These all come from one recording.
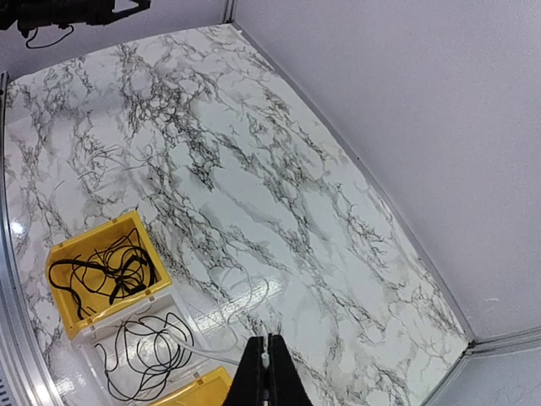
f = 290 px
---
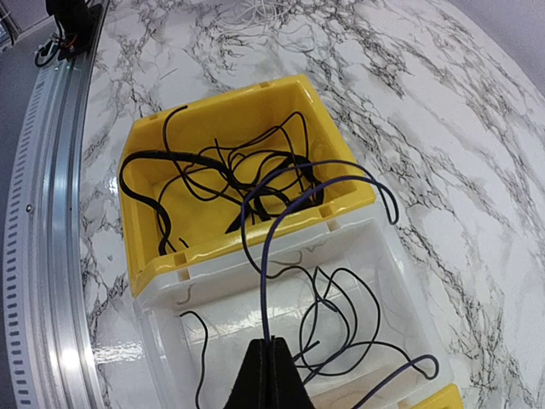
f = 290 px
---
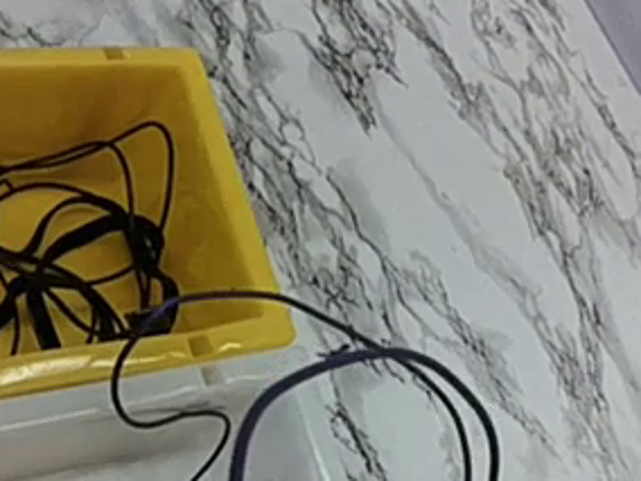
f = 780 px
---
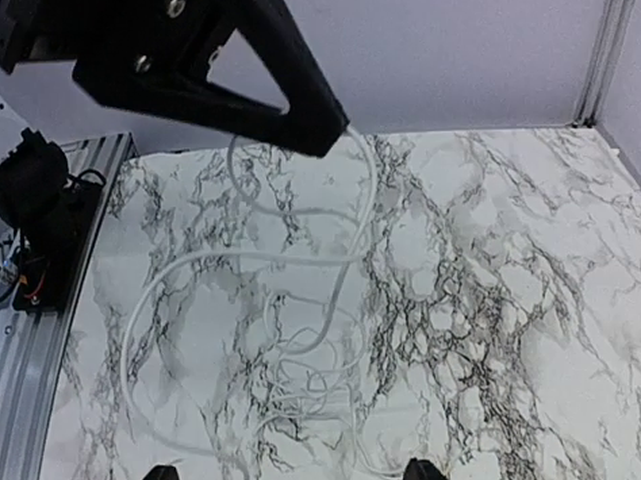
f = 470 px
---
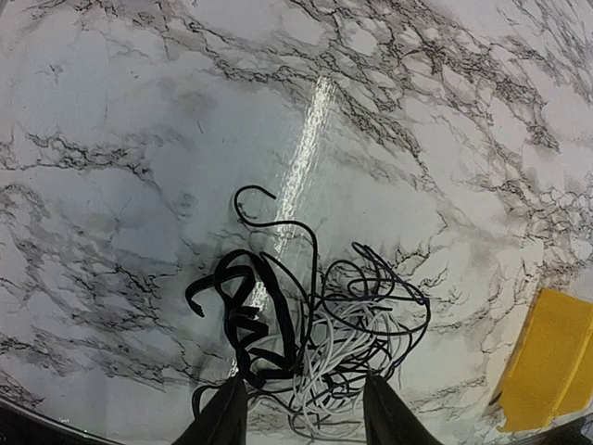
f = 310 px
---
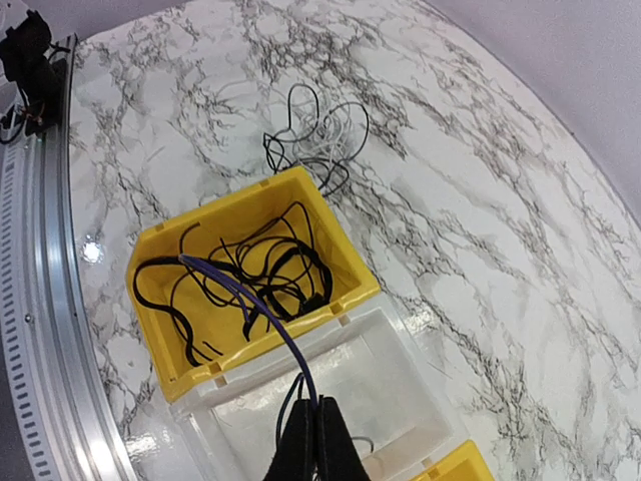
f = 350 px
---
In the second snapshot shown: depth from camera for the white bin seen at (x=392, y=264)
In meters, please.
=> The depth is 0.155 m.
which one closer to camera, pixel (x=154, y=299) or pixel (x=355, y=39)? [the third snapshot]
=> Pixel (x=154, y=299) is in front.
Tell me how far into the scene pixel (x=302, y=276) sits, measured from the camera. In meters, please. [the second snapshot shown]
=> Estimated at 0.226 m.
